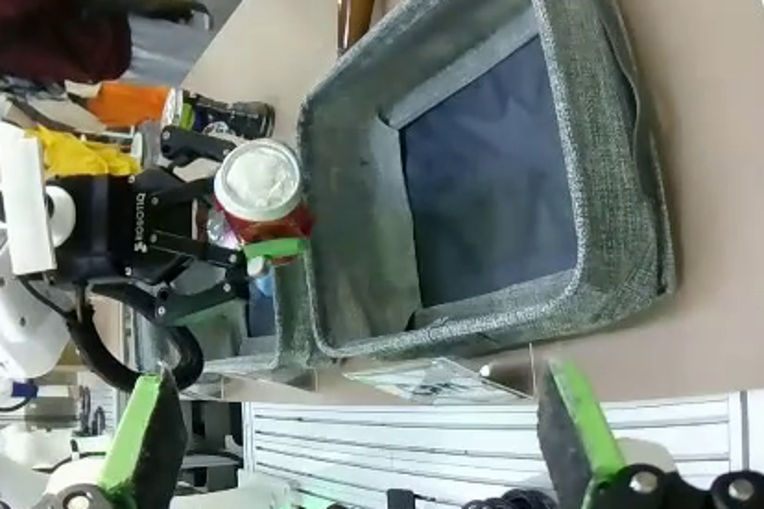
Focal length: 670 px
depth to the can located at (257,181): 36.9 centimeters.
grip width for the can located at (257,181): 4.7 centimeters.
